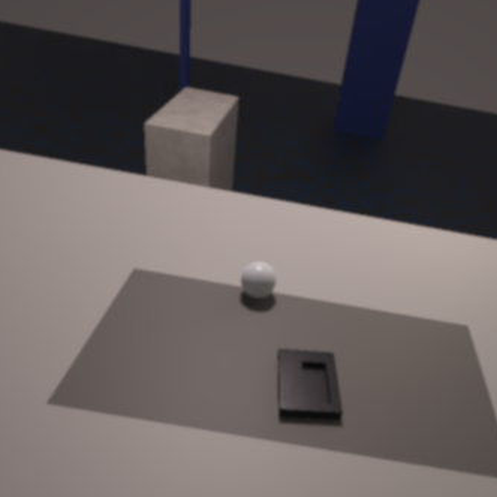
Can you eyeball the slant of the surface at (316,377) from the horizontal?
1 deg
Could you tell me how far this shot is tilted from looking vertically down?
58 deg
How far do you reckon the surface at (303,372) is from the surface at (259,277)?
5.9 inches
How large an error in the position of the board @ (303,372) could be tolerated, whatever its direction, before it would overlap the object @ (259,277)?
4.0 inches
